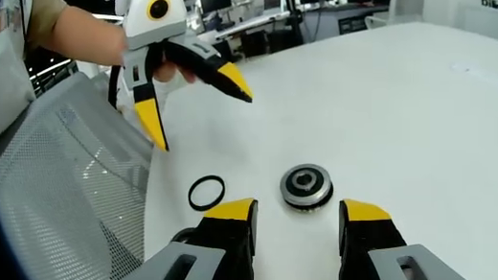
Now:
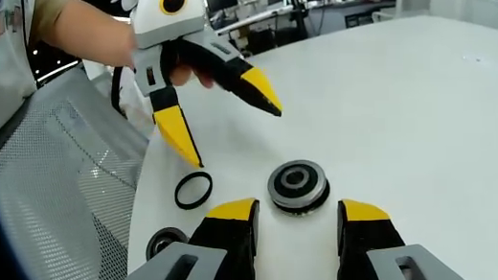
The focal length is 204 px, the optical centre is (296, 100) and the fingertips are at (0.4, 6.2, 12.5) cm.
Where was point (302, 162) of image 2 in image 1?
[309, 166]
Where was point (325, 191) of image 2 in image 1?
[329, 192]
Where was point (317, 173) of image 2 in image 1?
[323, 175]
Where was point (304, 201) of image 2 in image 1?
[312, 200]
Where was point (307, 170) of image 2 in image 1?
[315, 173]
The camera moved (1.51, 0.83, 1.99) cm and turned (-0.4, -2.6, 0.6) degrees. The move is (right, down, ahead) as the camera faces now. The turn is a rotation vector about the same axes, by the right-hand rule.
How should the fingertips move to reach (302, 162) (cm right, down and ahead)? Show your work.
Same point in image 1: (309, 166)
Lens distortion: small
With the camera's turn undone = (309, 166) rotated by (0.4, 2.6, -0.6) degrees = (319, 165)
Shift in x = 319 - 302 = 17 px
Pixels from centre = 319 - 296 = 23 px
Depth = (focal length × move right - pixels from centre × move ahead) / shift = (204 × 1.51 - 23 × 1.99) / 17 = (308.04 - 45.77) / 17 = 262.27 / 17 = 15.4 cm
Right of the camera = (x - centre x) × depth / focal length = (302 - 296) × 15.4 / 204 = 0.5 cm
Down from the camera = (y - centre y) × depth / focal length = (162 - 100) × 15.4 / 204 = 4.7 cm
Offset = (right, down, depth) - fingertips = (0.5, 4.7, 15.4) - (0.4, 6.2, 12.5) = (0.1, -1.5, 2.9) cm
Between the fingers? no
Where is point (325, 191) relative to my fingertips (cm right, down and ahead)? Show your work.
Same point in image 1: (329, 192)
Lens distortion: too large to triangulate
Depth by eye ≈ 13.1 cm
Right of the camera ≈ 2.0 cm
Down from the camera ≈ 6.3 cm
Offset = (right, down, depth) - fingertips = (2.0, 6.3, 13.1) - (0.4, 6.2, 12.5) = (1.6, 0.1, 0.6) cm
Between the fingers? maybe
